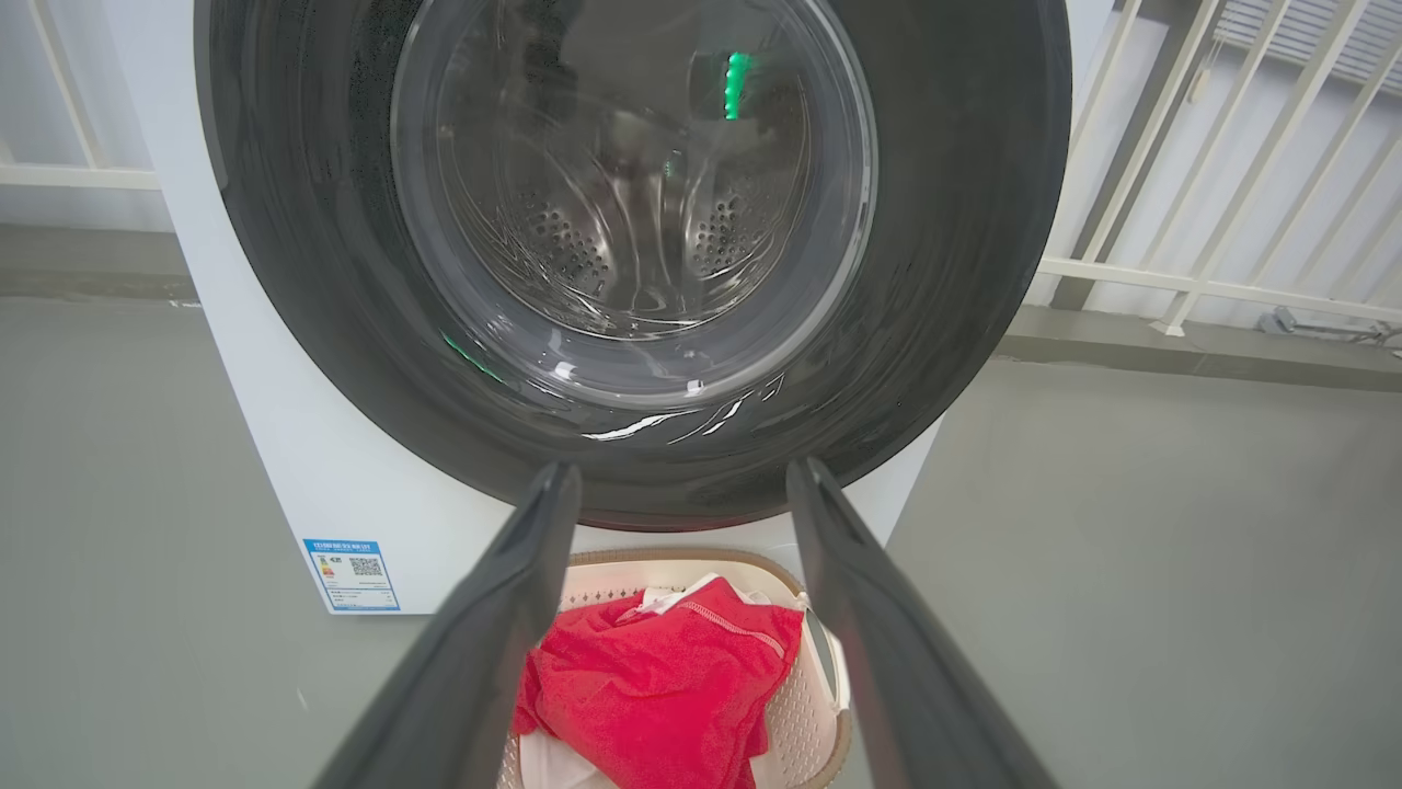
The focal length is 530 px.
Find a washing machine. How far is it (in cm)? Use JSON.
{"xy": [620, 237], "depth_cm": 38.8}
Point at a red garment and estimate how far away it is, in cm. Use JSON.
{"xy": [650, 686], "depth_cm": 40.6}
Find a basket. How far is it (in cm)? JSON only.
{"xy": [610, 573], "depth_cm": 49.6}
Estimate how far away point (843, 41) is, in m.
0.31
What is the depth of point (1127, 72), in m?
1.15
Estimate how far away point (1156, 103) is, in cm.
118.2
